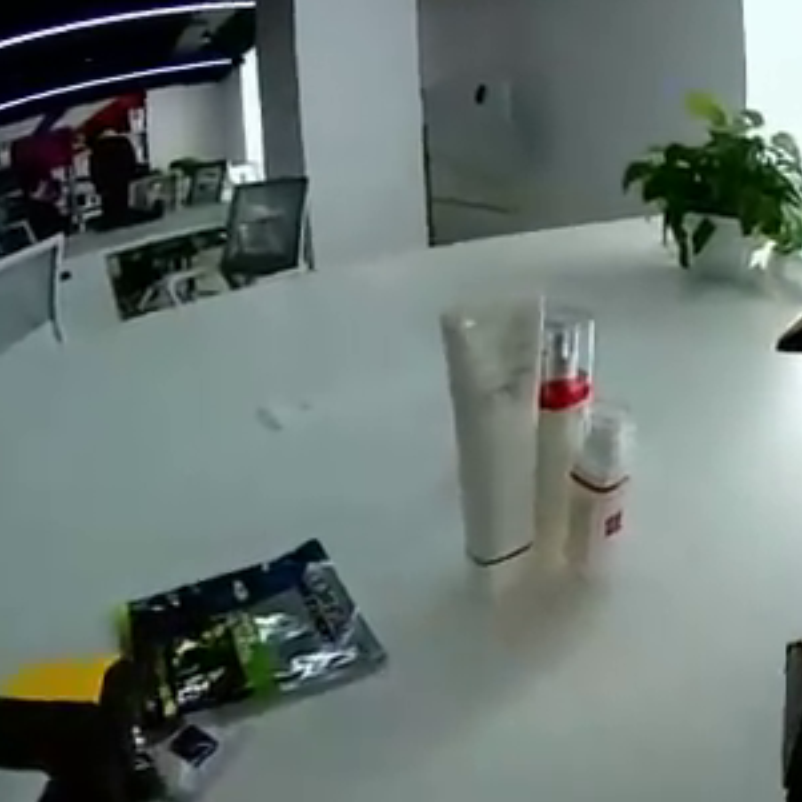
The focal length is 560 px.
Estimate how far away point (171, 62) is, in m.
4.28
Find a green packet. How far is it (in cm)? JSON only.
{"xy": [259, 635], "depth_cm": 30.7}
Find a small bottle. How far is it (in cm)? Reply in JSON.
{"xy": [608, 448], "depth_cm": 30.1}
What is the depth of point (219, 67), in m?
4.57
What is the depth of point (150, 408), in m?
0.60
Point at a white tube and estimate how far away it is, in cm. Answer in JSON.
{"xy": [488, 342], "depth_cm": 27.0}
